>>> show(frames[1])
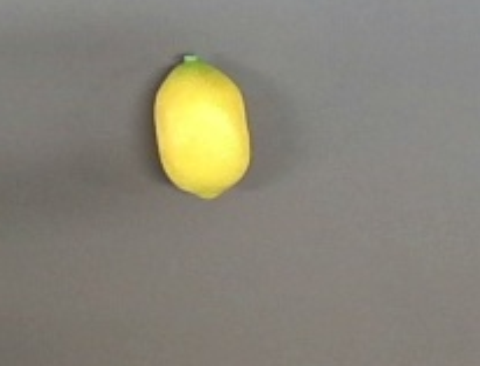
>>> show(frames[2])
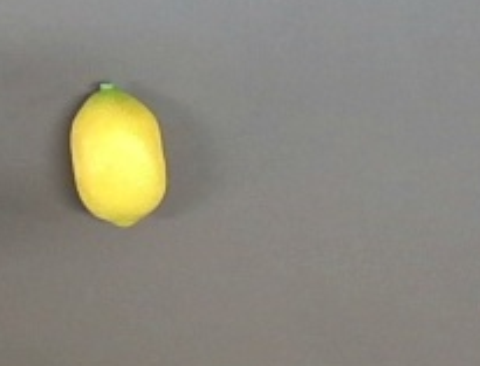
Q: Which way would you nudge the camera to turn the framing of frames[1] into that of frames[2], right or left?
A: Right.
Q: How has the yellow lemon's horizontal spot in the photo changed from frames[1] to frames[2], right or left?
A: Left.
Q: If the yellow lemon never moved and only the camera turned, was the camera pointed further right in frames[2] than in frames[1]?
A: Yes.
